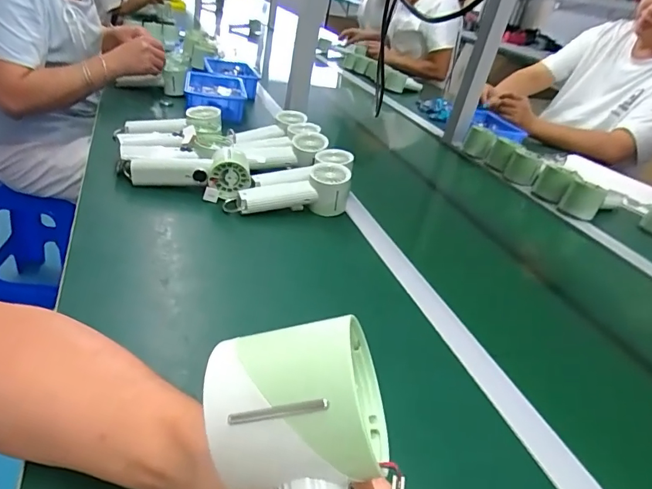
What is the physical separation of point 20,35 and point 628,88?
165.3 centimetres

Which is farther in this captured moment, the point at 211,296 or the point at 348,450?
the point at 211,296

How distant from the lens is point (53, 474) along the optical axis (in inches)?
11.91

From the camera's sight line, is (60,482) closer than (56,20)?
Yes

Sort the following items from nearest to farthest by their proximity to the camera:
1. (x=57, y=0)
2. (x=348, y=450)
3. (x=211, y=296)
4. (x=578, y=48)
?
1. (x=348, y=450)
2. (x=211, y=296)
3. (x=57, y=0)
4. (x=578, y=48)

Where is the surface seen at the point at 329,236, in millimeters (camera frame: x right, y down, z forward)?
(4, -11, 674)

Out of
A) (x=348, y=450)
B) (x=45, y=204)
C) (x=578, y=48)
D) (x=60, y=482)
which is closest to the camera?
(x=348, y=450)

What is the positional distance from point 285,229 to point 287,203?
60 mm

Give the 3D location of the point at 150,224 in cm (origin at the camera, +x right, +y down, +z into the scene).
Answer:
(-24.8, -2.8, 63.4)

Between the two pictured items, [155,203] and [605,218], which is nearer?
[155,203]

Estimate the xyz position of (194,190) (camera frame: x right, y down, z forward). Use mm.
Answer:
(-203, -83, 696)

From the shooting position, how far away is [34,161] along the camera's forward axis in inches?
42.75

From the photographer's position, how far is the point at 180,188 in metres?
0.695

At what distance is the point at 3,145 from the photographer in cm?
105.5

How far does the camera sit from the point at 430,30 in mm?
2000

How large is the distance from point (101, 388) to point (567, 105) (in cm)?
175.9

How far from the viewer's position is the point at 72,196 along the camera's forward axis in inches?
45.06

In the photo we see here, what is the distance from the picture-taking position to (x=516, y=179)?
1074mm

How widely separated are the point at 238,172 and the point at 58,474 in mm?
482

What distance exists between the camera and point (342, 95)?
2.158m

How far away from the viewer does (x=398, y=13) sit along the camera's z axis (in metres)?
2.124

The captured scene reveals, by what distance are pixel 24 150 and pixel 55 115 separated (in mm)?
114

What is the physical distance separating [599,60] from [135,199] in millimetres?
1560
